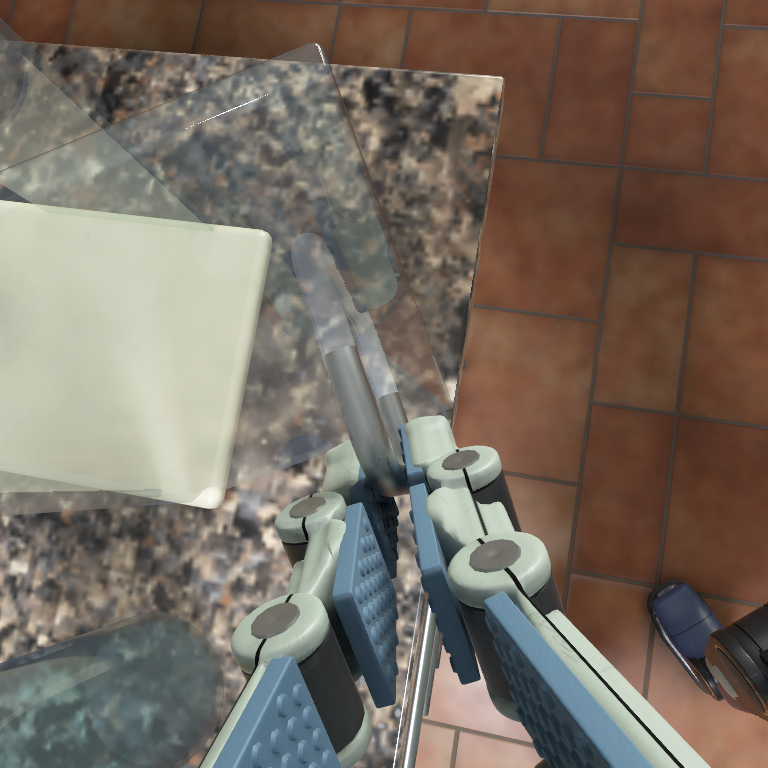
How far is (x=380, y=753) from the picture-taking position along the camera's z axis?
1.085 ft

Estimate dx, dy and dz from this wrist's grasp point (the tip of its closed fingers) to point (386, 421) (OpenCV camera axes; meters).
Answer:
(-0.003, -0.016, 0.061)

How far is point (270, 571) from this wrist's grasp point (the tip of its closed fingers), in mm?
204

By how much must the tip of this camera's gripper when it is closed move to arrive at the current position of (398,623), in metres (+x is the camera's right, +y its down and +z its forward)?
(0.003, 0.090, 0.170)

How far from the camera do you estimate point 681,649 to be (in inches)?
42.85

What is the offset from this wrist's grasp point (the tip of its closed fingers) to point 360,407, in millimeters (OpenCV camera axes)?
(-9, -23, -20)

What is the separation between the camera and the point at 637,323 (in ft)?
4.054

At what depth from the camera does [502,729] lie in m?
1.171

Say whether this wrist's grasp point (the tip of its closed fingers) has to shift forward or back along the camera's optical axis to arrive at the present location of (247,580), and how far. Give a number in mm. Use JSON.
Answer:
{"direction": "forward", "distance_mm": 184}

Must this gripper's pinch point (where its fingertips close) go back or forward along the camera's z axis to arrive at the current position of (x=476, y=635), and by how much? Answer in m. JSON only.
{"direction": "back", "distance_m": 0.062}

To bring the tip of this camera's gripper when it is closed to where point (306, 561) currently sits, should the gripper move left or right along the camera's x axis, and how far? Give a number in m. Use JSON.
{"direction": "left", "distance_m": 0.019}

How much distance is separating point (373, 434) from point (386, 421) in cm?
8.1

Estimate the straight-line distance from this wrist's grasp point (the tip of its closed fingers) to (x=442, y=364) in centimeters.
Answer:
19.1

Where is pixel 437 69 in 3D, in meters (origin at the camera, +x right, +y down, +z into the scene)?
(0.106, -0.624, 1.359)

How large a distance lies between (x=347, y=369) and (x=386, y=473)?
0.024 m

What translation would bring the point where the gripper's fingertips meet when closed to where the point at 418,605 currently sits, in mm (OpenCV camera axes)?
(13, 81, 170)

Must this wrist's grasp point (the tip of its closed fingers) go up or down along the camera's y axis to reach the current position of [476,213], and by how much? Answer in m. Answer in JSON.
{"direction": "up", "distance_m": 0.119}

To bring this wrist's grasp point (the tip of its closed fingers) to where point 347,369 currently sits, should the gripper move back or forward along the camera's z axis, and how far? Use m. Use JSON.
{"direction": "back", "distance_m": 0.018}

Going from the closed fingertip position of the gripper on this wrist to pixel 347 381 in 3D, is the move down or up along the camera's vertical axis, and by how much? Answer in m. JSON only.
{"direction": "up", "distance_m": 0.029}
